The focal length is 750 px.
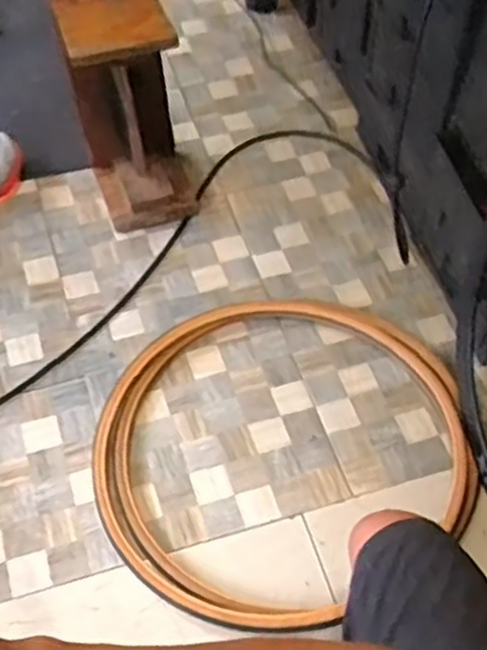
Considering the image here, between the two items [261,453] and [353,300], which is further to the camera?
[353,300]

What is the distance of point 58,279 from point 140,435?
1.392ft

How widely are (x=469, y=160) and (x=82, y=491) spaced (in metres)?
0.892

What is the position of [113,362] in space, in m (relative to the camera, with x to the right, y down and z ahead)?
(-0.252, 0.079, 1.483)

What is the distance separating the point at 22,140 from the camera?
181.8 cm

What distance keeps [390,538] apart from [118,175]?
1232 mm

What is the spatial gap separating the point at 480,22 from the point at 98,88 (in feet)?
2.478

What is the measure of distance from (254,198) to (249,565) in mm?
876

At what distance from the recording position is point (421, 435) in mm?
1363

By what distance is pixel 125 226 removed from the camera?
1681mm

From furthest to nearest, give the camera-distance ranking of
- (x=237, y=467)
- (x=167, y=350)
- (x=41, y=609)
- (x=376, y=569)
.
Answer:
(x=167, y=350) > (x=237, y=467) > (x=41, y=609) > (x=376, y=569)

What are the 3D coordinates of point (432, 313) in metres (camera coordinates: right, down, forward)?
(0.393, -0.020, 1.567)

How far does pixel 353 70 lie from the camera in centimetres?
180.6

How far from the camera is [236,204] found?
5.763ft

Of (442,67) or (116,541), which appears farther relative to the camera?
(442,67)

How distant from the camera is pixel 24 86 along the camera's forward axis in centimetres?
179.4

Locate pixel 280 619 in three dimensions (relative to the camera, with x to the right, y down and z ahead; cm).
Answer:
(5.5, 44.6, 108.1)

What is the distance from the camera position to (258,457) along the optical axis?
131.6 cm

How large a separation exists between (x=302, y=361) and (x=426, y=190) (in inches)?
15.58

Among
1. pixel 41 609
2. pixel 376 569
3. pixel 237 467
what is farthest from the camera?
pixel 237 467

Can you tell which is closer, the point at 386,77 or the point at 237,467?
the point at 237,467

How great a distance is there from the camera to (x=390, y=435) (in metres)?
1.362

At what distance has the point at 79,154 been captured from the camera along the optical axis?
185.8 centimetres
